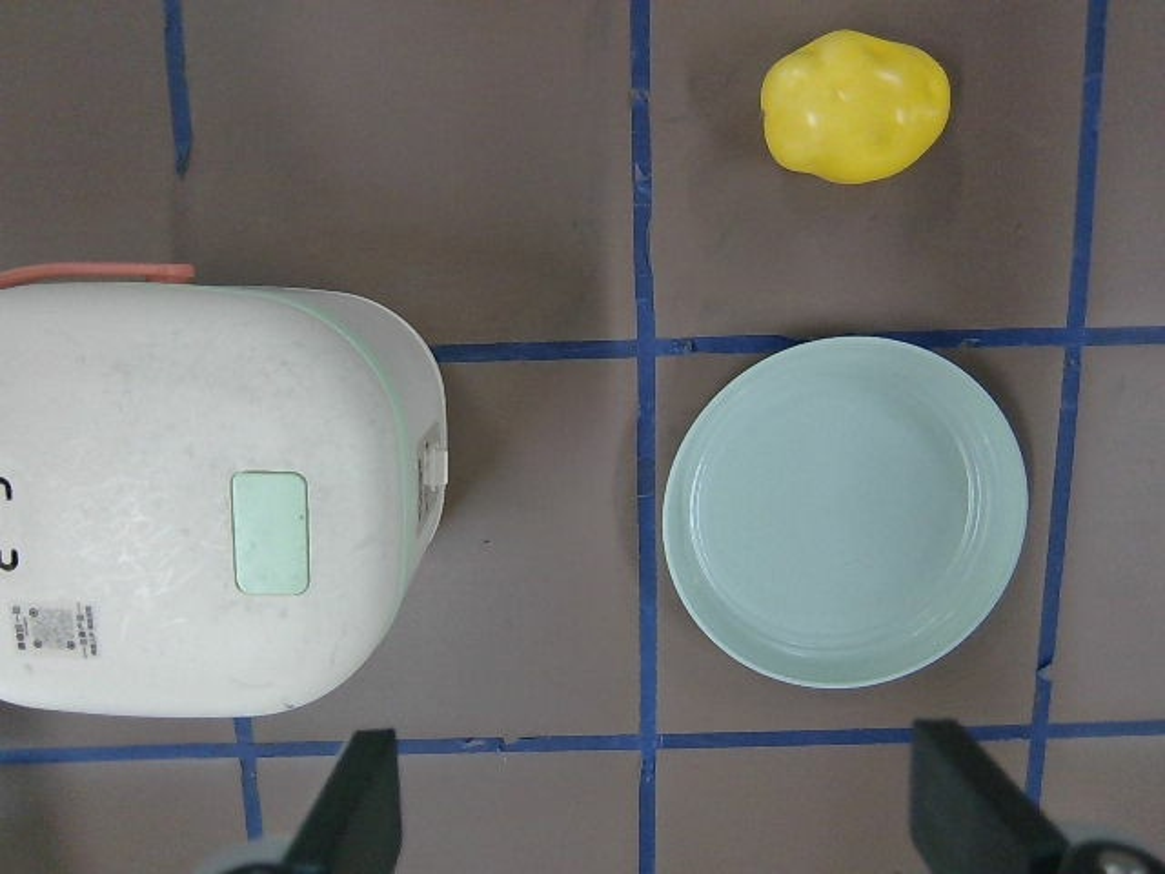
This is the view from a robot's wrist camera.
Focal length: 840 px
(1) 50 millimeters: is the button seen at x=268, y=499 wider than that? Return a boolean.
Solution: False
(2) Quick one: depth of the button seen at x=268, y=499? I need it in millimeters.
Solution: About 294 millimeters
